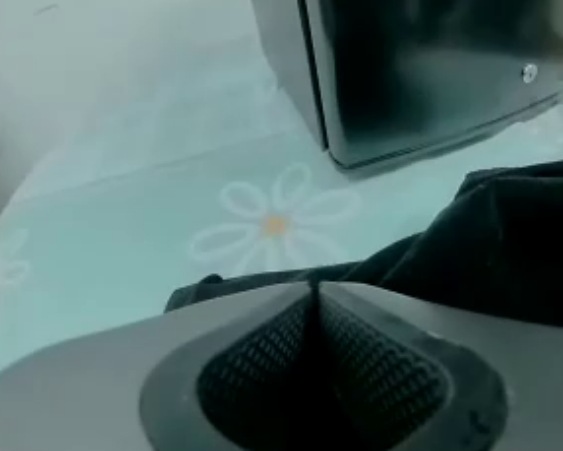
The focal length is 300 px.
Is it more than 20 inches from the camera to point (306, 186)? no
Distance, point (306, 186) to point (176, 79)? about 17.1 inches
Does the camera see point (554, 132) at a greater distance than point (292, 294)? yes
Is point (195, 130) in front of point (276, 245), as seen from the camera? no
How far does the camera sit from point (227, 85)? about 18.6 inches
